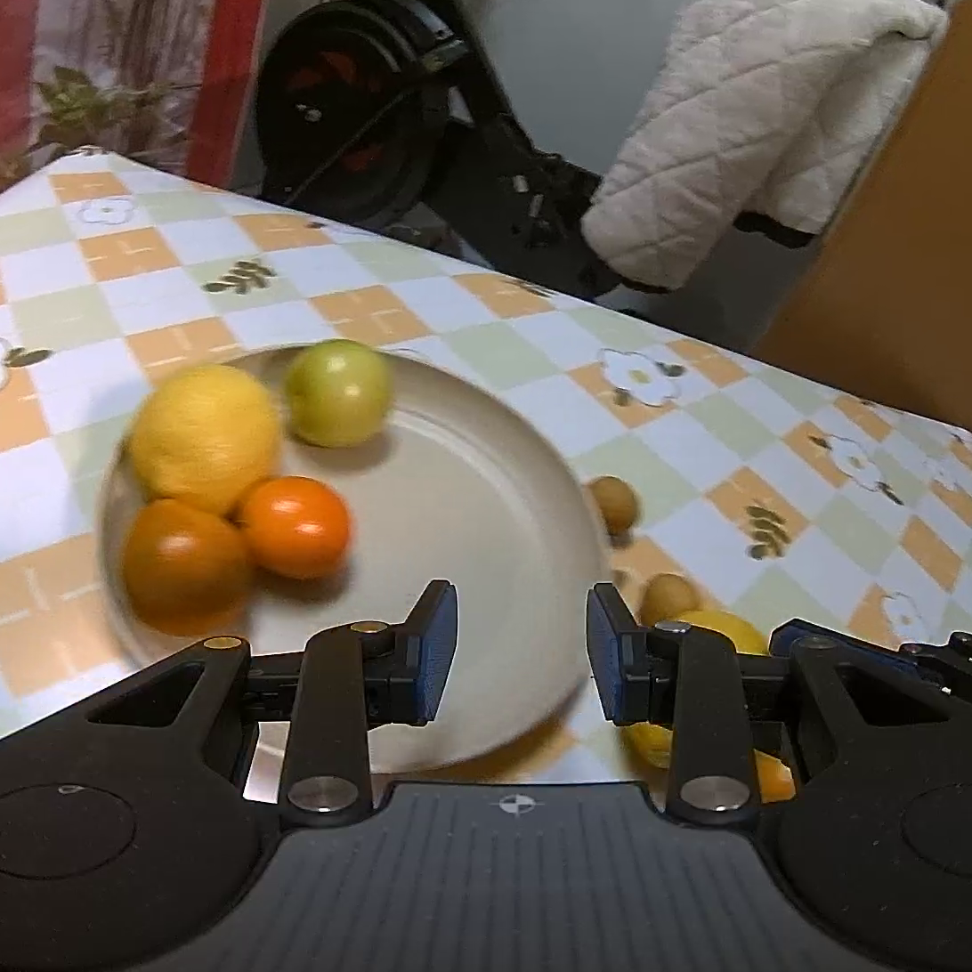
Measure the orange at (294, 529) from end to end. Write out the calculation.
Actual span ~ 3.4 cm
Edge pixels: (294, 476), (294, 578)
Apparent span = 578 - 476 = 102 px
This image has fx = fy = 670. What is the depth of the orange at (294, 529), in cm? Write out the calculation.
Depth = focal length * actual span / apparent span = 670 * 3.4 / 102 = 22.3 cm
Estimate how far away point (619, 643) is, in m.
0.116
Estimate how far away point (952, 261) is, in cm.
54.6
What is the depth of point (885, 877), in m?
0.043
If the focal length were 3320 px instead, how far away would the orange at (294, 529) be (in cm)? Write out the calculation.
Depth = focal length * actual span / apparent span = 3320 * 3.4 / 102 = 110.7 cm
